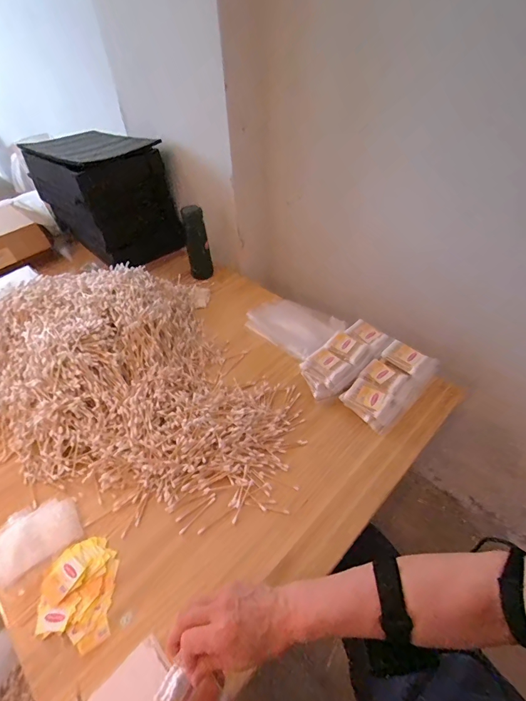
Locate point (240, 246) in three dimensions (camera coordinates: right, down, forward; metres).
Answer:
(-0.057, -0.266, 0.951)

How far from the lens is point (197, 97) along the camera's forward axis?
77.0 centimetres

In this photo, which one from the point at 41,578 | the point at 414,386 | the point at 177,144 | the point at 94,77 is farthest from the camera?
the point at 94,77

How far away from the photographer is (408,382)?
64.0 centimetres

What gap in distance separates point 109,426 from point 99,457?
0.05m

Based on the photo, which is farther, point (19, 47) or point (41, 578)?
point (19, 47)

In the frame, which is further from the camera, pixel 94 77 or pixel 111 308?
pixel 94 77

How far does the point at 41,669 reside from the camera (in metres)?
0.45

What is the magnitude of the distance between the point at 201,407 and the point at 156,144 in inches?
26.79

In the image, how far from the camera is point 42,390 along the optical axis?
2.140ft

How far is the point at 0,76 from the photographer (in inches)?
73.32

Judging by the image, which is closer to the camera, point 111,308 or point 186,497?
point 186,497

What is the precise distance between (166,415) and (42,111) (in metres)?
2.05

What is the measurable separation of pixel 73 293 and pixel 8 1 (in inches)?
67.40

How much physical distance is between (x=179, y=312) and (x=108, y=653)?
59.3 centimetres

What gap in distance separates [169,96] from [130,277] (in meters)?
0.41

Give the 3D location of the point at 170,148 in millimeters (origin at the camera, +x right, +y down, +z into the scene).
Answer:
(-225, -494, 905)

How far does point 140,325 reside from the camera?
0.72 meters

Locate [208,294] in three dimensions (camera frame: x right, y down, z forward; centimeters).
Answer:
(-13.3, -13.7, 91.0)

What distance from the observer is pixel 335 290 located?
1050mm

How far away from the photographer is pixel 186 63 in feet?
2.44

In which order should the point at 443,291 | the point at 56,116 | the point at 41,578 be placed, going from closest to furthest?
1. the point at 41,578
2. the point at 443,291
3. the point at 56,116

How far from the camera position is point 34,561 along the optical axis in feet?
1.73
